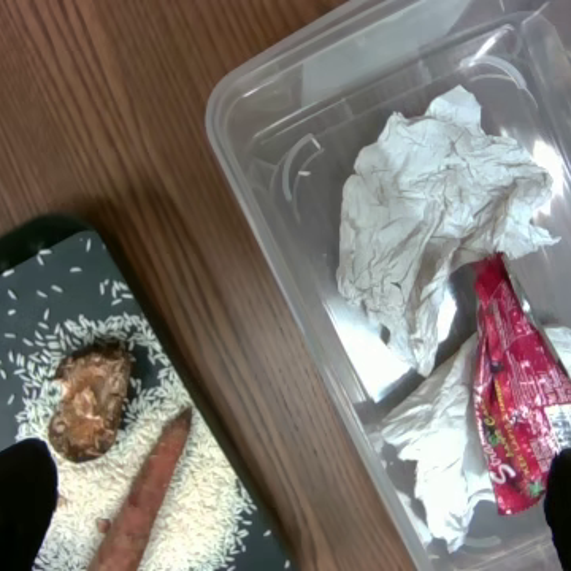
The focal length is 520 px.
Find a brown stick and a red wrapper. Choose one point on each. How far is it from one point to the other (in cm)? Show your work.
Brown stick: pixel (127, 540), depth ≈ 28.7 cm
Red wrapper: pixel (532, 414), depth ≈ 27.3 cm
Gap in the image plane ≈ 23.2 cm
Depth gap = 28.7 - 27.3 = 1.4 cm
Total distance = √(gap in the image plane² + depth gap²) = √(23.2² + 1.4²) = 23.2 cm
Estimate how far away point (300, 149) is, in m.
0.286
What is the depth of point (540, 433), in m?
0.274
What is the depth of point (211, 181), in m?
0.293
